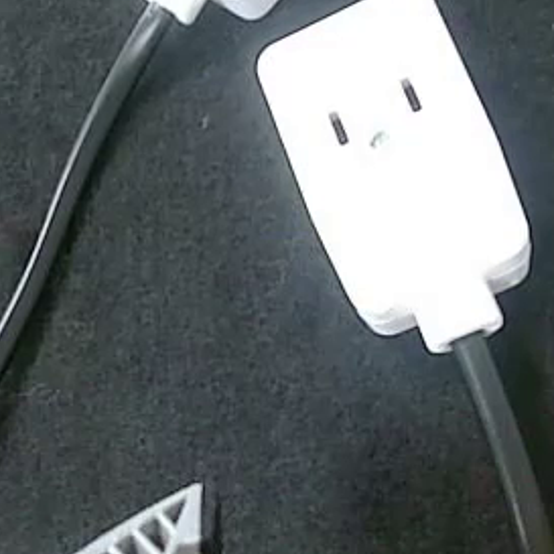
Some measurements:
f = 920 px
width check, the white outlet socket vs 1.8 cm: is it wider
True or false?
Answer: true
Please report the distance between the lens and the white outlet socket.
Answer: 14.2 cm
